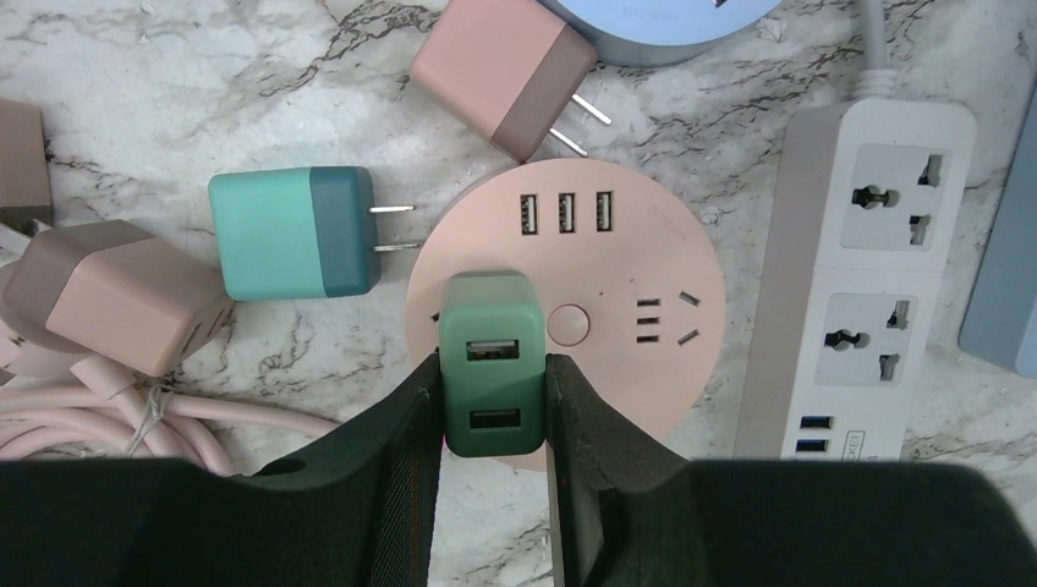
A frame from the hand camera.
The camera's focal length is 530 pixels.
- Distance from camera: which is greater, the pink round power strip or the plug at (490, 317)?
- The pink round power strip
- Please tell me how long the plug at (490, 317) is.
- 51 mm
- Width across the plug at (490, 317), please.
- 25 mm
